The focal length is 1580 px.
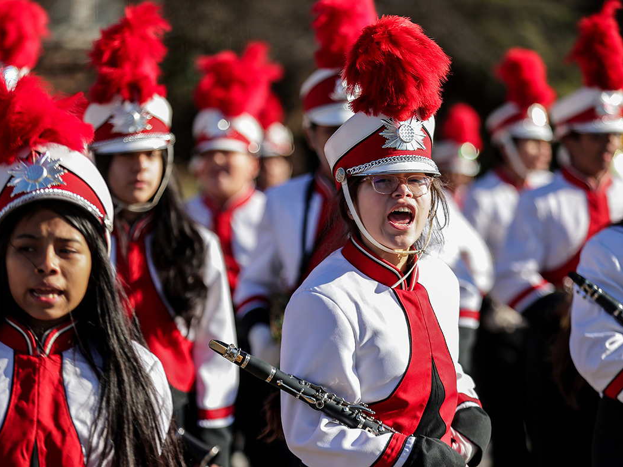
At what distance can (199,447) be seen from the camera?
5.96 m

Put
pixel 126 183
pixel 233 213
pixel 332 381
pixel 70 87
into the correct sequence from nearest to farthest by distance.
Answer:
pixel 332 381, pixel 126 183, pixel 233 213, pixel 70 87

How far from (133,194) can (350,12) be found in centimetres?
203

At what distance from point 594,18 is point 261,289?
317 cm

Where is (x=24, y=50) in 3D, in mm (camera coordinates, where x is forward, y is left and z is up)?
(9252, 1686, 1072)

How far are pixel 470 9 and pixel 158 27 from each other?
1928 centimetres

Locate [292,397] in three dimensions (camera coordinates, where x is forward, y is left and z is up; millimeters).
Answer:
(4797, 59, -499)

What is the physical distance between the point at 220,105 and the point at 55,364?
726 cm

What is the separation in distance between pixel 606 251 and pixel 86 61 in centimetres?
369

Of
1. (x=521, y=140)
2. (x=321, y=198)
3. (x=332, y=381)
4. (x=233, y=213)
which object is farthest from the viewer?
(x=521, y=140)

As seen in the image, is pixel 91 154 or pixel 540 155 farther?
pixel 540 155

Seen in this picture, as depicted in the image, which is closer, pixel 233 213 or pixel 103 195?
pixel 103 195

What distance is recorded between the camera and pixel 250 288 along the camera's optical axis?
29.0 ft

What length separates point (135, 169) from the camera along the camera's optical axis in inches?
291

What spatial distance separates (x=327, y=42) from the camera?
28.8 feet

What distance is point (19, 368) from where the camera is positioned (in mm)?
4970

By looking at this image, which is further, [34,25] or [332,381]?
[34,25]

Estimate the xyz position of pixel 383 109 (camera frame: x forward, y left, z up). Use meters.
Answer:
(5.04, -0.23, 0.40)

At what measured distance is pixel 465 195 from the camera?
16358 mm

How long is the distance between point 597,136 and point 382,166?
564 cm

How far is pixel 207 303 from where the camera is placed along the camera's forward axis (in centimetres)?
739

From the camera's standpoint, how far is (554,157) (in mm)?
25058

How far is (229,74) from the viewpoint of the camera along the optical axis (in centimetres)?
1206
